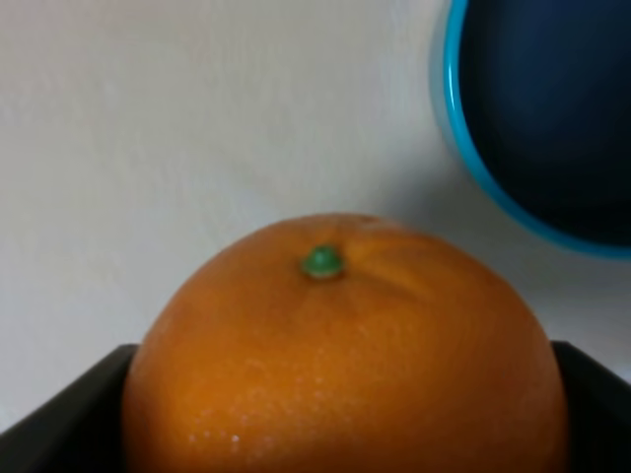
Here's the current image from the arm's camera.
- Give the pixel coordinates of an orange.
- (345, 356)
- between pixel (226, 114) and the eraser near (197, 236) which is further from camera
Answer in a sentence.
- I can't answer that: there isn't an eraser in the photo.
